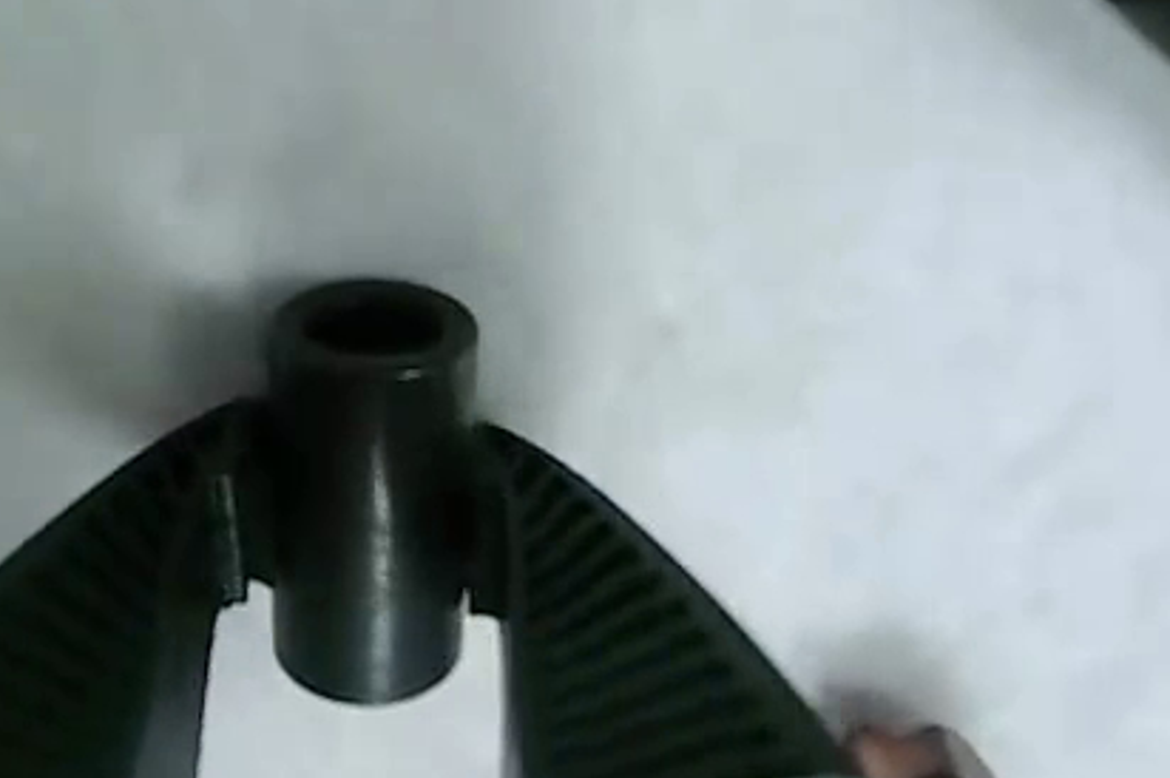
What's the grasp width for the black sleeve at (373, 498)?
0.023m, roughly.

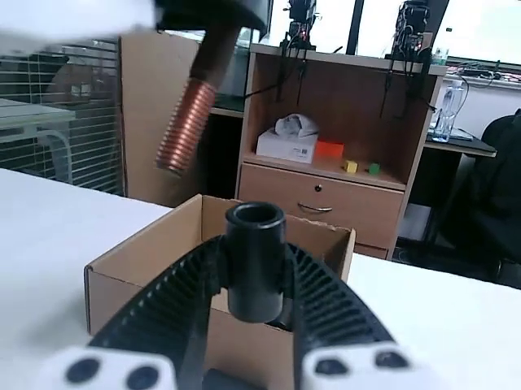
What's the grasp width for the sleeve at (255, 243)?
0.021m, roughly.

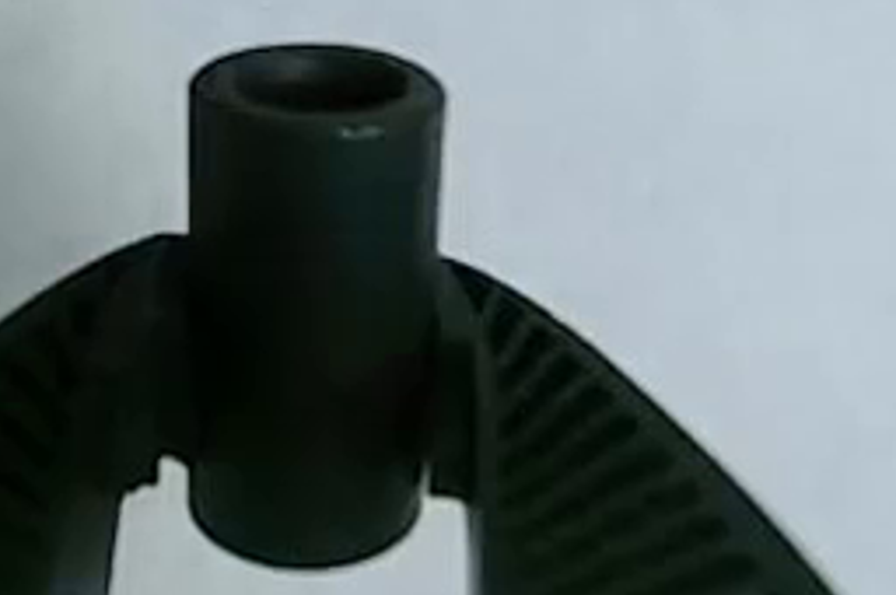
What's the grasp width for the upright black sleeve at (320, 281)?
0.021m, roughly.

